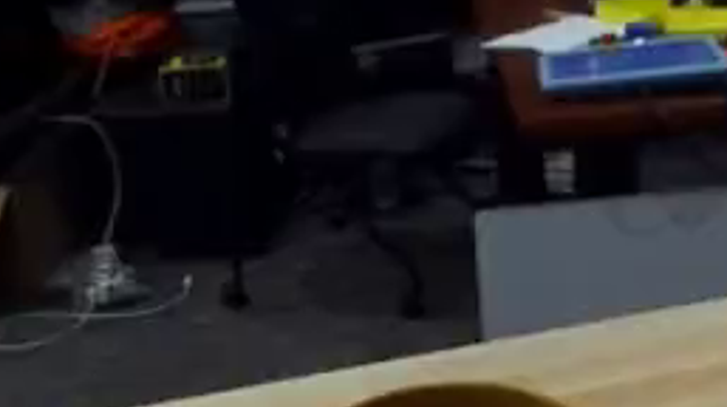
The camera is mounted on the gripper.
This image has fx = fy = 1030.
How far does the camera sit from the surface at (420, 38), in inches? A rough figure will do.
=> 125 inches.
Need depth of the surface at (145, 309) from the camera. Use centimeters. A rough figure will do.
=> 298 centimeters.
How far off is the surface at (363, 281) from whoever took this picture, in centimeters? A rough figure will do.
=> 298 centimeters.
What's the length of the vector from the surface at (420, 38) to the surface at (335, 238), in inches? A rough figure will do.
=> 26 inches.
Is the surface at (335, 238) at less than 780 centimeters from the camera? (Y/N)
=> Y.
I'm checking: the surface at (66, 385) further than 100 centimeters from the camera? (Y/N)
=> Y.
